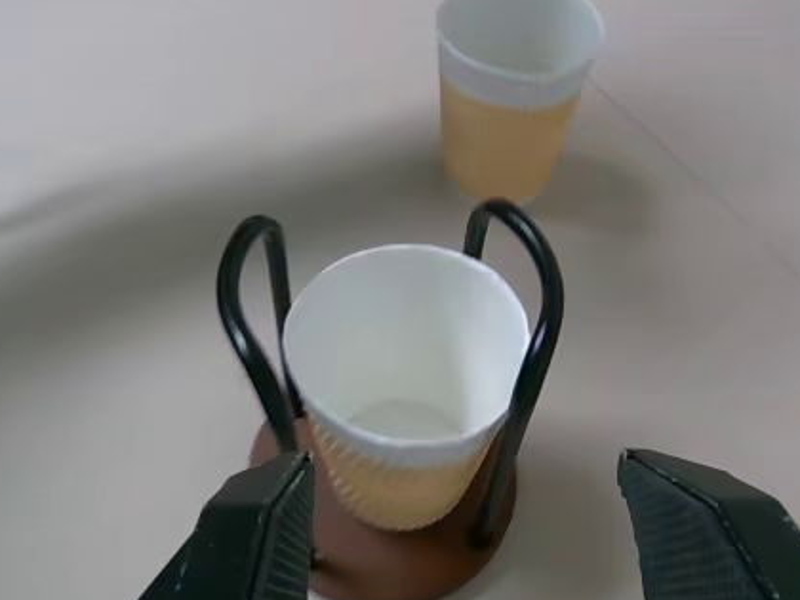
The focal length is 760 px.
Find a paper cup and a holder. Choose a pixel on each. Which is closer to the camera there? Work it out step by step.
Paper cup: at (519, 37), depth ≈ 34.7 cm
Holder: at (366, 566), depth ≈ 27.7 cm
Depths: 27.7 < 34.7
Answer: holder
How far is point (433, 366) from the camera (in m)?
0.280
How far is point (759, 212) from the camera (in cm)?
38.4
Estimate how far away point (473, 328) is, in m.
0.250
